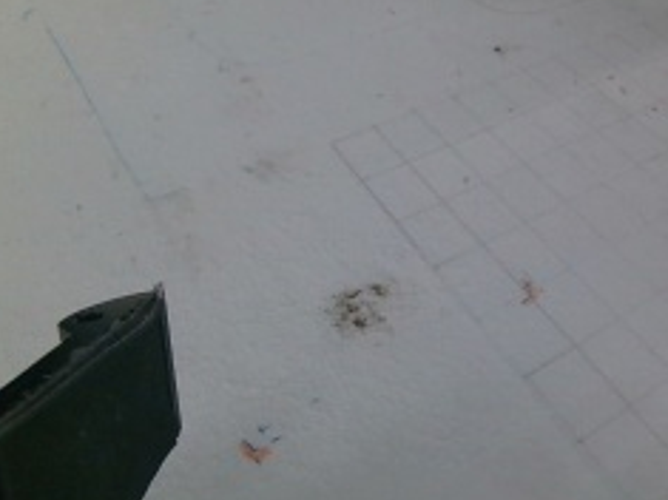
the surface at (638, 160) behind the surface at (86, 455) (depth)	6.8 in
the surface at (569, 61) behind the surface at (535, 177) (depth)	2.2 in
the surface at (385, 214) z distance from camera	8.9 in
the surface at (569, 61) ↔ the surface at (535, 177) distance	3.6 in
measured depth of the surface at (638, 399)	6.8 in
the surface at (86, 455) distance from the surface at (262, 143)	7.6 in
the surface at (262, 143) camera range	10.0 in
